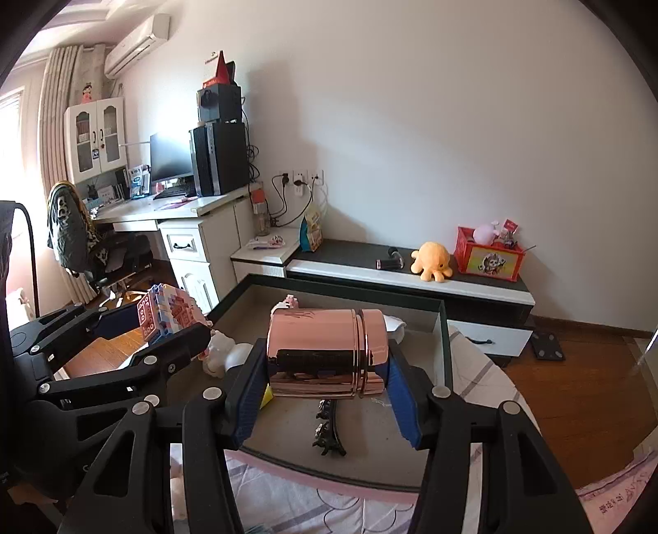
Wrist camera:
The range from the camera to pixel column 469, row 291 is 95.6 centimetres.
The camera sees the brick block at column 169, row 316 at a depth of 13.5 centimetres.
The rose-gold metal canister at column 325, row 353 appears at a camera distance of 9.9 centimetres.
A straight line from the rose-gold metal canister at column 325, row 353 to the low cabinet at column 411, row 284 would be 98.2 centimetres long.
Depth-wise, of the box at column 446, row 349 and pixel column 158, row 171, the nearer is the box at column 446, row 349.
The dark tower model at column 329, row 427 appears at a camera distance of 21.1 centimetres.
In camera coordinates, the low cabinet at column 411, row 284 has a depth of 101.1 centimetres.
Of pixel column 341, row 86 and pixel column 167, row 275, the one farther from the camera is pixel column 167, row 275.
